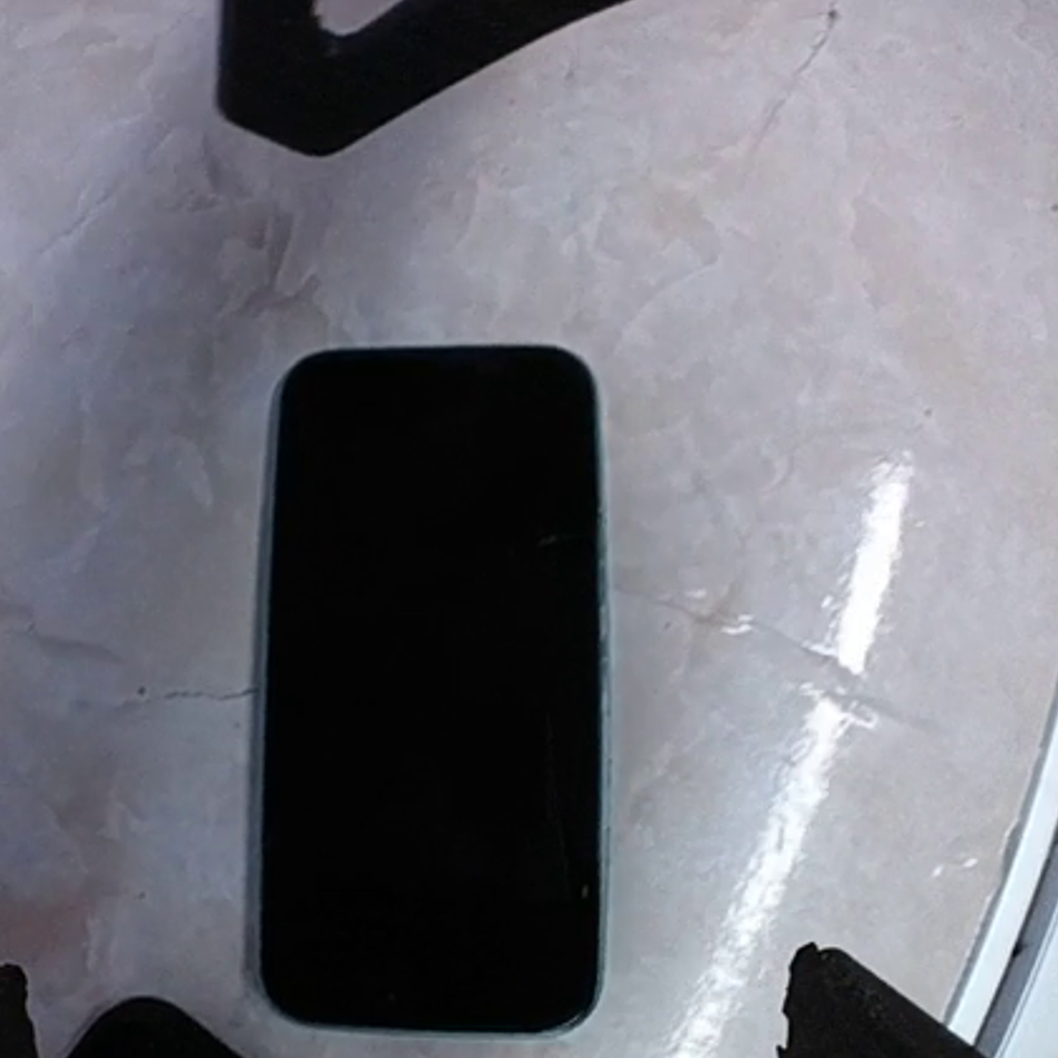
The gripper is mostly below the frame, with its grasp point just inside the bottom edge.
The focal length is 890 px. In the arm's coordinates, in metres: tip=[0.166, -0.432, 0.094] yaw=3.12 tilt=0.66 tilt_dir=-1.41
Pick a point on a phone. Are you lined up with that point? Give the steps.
Phone: pixel (432, 678)
Spot straight below the gripper: (460, 907)
Gap right in the picture ≈ -0.004 m
Gap up in the picture ≈ 0.047 m
Picture right, in the arm's axes = (cos(yaw), sin(yaw)) = (cos(3.12), sin(3.12)) = (-1.000, 0.022)
Picture up, in the arm's axes = (-sin(yaw), cos(yaw)) = (-0.022, -1.000)
Move = gap right × picture right + gap up × picture up = -0.004 × (-1.000, 0.022) + 0.047 × (-0.022, -1.000) = (0.003, -0.047) m
New position = tip + move = (0.166, -0.432) + (0.003, -0.047) = (0.169, -0.479) m
Distance to move = √(0.003² + (-0.047)²) = 0.047 m
Lined up (within 0.02 m)? 0.047 ≥ 0.02, so no
